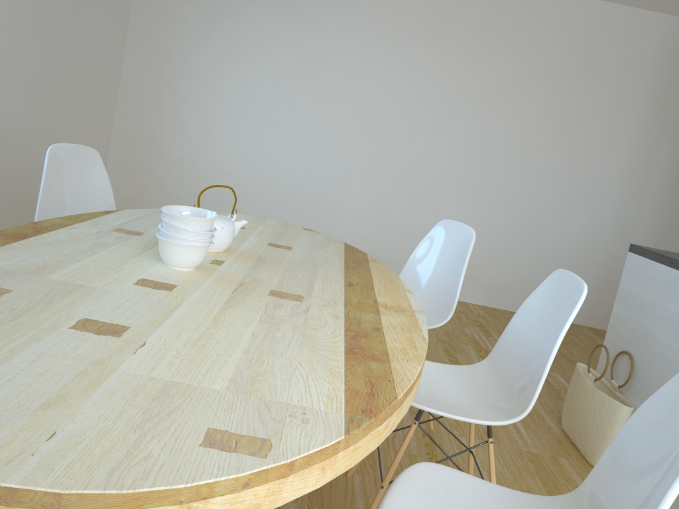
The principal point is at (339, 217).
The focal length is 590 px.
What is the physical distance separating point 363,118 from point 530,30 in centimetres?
155

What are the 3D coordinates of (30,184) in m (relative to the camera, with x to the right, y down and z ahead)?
(-2.01, -0.21, 3.81)

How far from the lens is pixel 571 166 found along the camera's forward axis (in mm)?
4991

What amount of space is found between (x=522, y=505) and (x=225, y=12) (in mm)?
4480

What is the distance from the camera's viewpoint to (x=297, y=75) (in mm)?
4913

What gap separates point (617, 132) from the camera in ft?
16.2

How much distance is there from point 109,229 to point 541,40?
412 centimetres

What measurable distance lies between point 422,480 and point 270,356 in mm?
463

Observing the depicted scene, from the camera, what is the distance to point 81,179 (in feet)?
8.78

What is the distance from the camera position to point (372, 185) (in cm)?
502

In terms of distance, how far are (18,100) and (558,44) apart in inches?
159

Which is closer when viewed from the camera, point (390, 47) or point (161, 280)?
point (161, 280)

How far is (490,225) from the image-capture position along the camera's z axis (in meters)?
5.06

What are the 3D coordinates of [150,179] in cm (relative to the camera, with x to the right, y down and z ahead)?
(-162, -32, 503)

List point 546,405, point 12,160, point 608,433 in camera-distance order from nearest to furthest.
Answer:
point 608,433 → point 546,405 → point 12,160

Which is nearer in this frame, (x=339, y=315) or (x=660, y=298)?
(x=339, y=315)

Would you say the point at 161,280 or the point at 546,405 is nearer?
the point at 161,280

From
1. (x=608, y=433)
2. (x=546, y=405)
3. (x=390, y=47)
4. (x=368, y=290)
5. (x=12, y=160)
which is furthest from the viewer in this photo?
(x=390, y=47)

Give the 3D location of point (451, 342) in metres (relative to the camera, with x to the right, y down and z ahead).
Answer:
(0.74, 0.83, 3.90)

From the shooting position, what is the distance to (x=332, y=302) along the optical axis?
5.12ft

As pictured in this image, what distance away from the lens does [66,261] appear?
144cm

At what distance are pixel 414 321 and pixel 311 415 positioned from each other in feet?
2.24

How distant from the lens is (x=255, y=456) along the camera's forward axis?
76 cm
